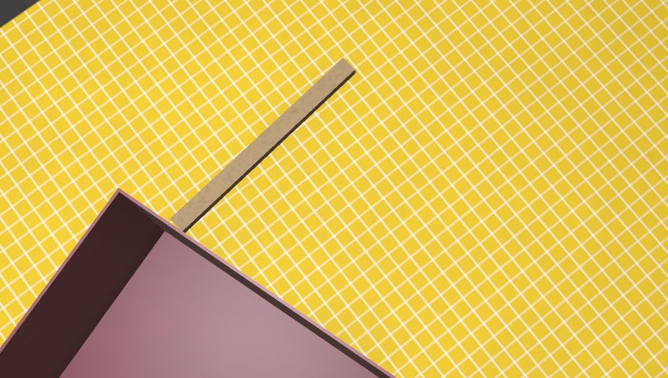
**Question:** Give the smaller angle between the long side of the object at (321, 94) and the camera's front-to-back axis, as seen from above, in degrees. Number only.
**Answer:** 45

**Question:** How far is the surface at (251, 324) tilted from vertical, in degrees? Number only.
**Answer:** 90

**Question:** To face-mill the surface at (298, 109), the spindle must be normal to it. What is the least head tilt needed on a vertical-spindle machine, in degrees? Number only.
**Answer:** 0

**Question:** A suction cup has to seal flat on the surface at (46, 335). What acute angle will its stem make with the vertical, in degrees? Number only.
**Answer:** 90

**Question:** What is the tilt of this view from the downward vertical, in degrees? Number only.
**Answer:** 12

